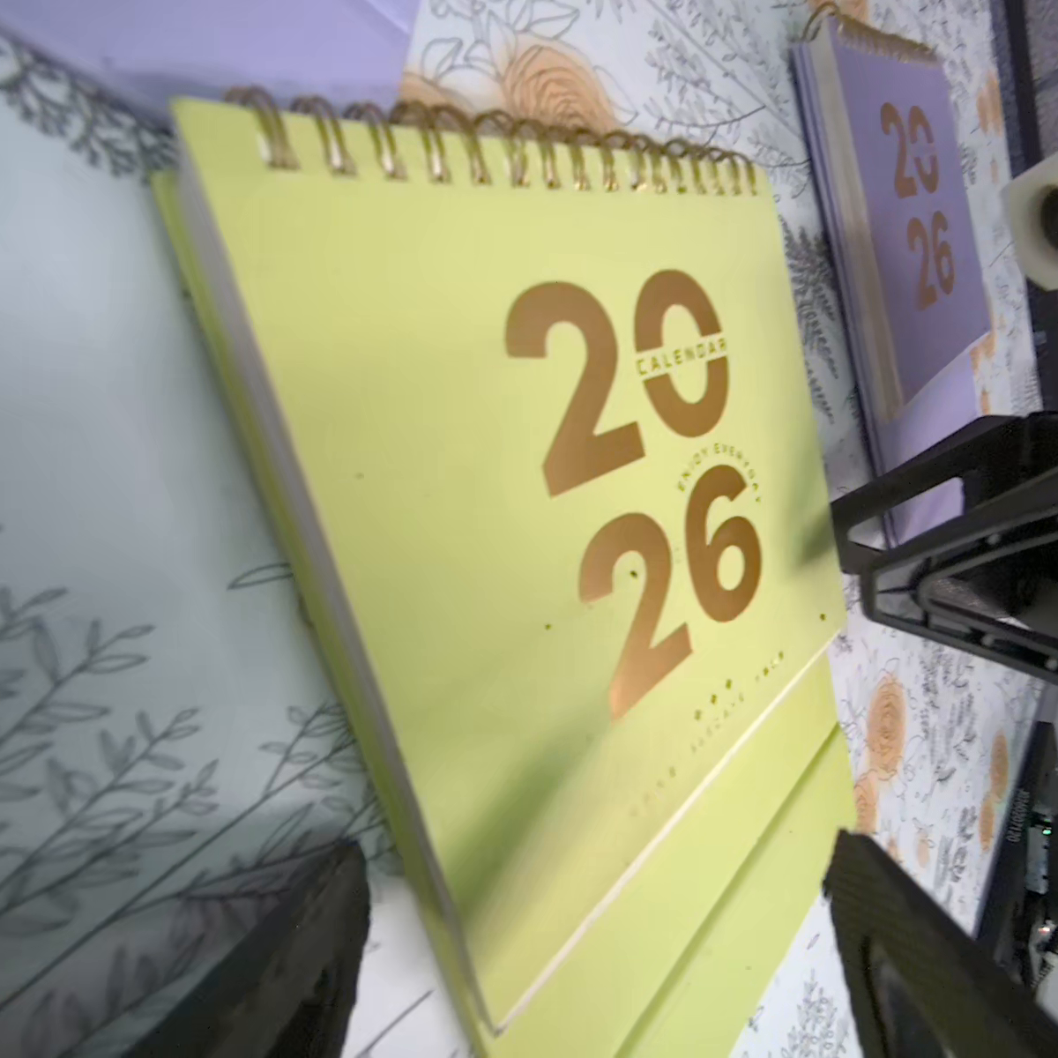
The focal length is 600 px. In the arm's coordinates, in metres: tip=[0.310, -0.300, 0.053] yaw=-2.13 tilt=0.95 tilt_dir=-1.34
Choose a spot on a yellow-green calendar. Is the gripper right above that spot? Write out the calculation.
Yellow-green calendar: at (501, 324)
Spot straight below the gripper: (532, 837)
Offset right in the picture ≈ -0.014 m
Offset up in the picture ≈ 0.083 m
Picture right, in the arm's axes = (cos(yaw), sin(yaw)) = (cos(-2.13), sin(-2.13)) = (-0.531, -0.848)
Picture up, in the arm's axes = (-sin(yaw), cos(yaw)) = (0.848, -0.531)
Move = offset right * picture right + offset up * picture up = -0.014 * (-0.531, -0.848) + 0.083 * (0.848, -0.531) = (0.078, -0.032) m
New position = tip + move = (0.310, -0.300) + (0.078, -0.032) = (0.388, -0.332) m
Distance to move = sqrt(0.078^2 + (-0.032)^2) = 0.084 m
Lined up (within 0.02 m)? 0.084 >= 0.02, so no
